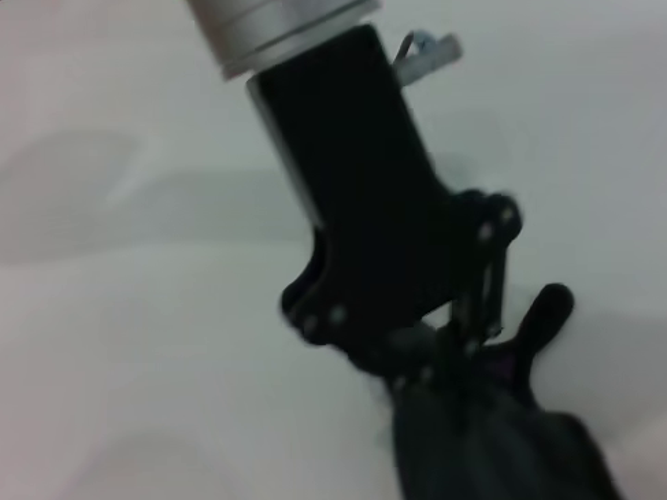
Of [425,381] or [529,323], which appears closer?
[425,381]

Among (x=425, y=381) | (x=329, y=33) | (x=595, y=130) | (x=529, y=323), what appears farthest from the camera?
(x=595, y=130)

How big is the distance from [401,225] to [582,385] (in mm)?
142

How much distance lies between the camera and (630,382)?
36.1cm

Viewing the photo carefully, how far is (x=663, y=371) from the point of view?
1.188 ft

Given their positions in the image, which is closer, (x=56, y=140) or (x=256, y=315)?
(x=256, y=315)

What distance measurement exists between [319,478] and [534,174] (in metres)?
0.213

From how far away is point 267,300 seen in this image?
0.422 meters

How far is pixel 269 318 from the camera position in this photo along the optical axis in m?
0.414

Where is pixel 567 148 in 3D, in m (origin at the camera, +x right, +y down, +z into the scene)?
(0.134, -0.058, 0.471)

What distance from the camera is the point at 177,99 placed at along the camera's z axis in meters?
0.556

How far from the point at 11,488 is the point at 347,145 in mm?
224

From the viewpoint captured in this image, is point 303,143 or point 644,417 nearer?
point 303,143

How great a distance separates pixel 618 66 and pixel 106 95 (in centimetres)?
33.6

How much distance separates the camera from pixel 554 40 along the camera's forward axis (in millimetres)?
547

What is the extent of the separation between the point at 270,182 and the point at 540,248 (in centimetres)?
16.2

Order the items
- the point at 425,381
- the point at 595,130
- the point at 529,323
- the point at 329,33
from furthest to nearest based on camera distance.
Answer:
the point at 595,130
the point at 529,323
the point at 425,381
the point at 329,33

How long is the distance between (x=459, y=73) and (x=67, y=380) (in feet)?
0.991

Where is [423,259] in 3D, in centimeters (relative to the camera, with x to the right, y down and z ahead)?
(3.1, 0.3, 28.1)

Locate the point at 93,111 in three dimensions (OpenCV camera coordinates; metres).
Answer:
(-0.157, -0.091, 0.559)

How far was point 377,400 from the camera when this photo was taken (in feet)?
1.223

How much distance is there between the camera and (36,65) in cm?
60.8

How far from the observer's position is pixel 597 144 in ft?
1.544
